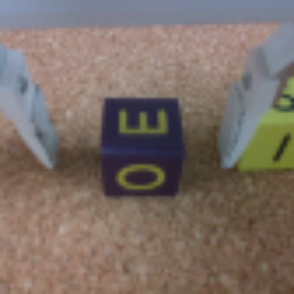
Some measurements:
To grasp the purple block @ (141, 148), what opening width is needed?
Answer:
About 34 mm.
